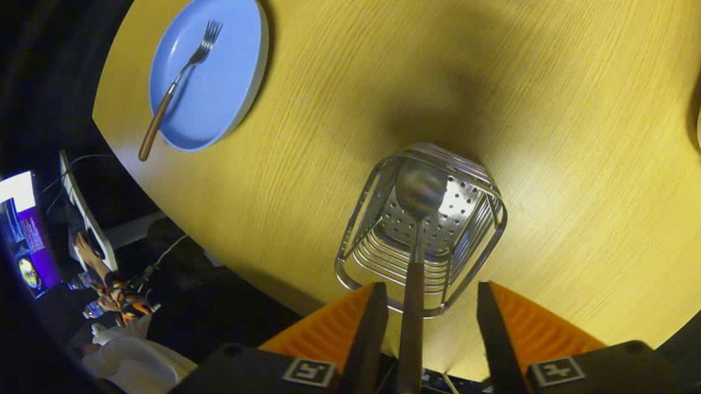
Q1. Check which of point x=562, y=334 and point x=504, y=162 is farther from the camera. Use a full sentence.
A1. Depth comparison of point x=562, y=334 and point x=504, y=162: the farther is point x=504, y=162.

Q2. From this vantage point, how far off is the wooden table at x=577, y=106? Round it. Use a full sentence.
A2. The camera sees the wooden table at x=577, y=106 at a depth of 18 cm.

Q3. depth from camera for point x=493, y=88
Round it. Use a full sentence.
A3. Measured from the camera, point x=493, y=88 is 20 cm away.

